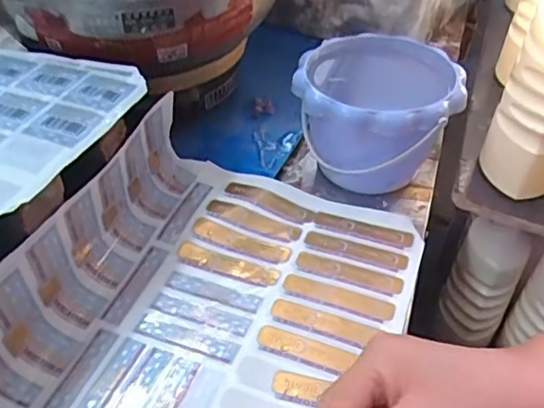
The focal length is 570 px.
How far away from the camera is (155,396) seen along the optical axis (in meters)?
0.409

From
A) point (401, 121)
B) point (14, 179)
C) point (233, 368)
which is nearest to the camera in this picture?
point (14, 179)

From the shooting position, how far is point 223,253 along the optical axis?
0.518 meters

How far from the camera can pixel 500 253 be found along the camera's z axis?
0.625 m

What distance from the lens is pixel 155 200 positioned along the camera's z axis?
55.3cm

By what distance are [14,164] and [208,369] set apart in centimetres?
20.3

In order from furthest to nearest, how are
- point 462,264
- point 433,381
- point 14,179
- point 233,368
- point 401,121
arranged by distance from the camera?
1. point 462,264
2. point 401,121
3. point 233,368
4. point 14,179
5. point 433,381

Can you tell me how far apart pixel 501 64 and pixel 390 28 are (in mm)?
150

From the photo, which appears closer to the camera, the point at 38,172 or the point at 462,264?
the point at 38,172

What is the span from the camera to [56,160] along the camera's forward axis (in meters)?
0.408

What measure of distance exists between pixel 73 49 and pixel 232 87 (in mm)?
212

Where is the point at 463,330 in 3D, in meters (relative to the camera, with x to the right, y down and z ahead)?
(0.231, 0.152, 0.691)

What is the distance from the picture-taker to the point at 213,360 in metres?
0.432

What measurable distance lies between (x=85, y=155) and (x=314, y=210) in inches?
8.86

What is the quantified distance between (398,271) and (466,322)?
0.749ft

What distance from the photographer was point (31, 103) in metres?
0.458

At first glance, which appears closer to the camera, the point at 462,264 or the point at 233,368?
the point at 233,368

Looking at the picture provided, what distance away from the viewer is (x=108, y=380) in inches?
16.55

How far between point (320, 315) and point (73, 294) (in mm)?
201

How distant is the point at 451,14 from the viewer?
2.882 ft

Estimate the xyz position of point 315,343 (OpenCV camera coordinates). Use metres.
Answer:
(0.034, 0.108, 0.446)

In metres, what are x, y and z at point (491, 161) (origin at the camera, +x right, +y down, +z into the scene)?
(0.210, -0.041, 0.549)

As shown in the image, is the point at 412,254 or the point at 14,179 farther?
the point at 412,254
